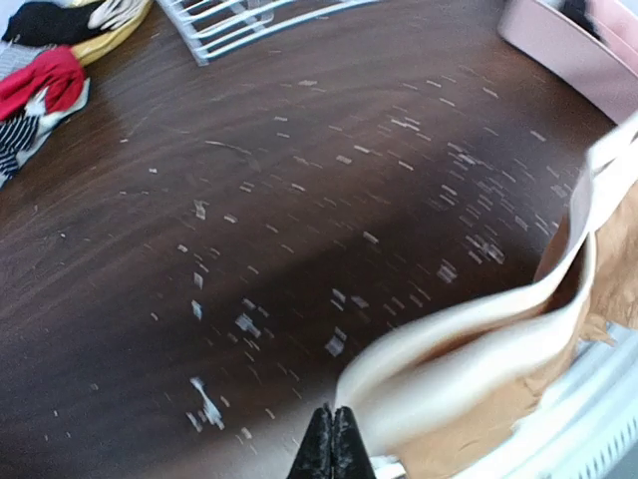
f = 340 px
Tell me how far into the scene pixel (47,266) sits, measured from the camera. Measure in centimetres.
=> approx. 23.5 cm
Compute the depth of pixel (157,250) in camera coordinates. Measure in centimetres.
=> approx. 24.5 cm
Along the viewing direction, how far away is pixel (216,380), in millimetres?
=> approx. 222 mm
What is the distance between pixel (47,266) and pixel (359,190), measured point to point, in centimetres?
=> approx. 29.3 cm
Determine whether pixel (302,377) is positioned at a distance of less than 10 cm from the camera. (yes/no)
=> no
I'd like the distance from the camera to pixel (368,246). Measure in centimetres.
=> approx. 25.4 cm
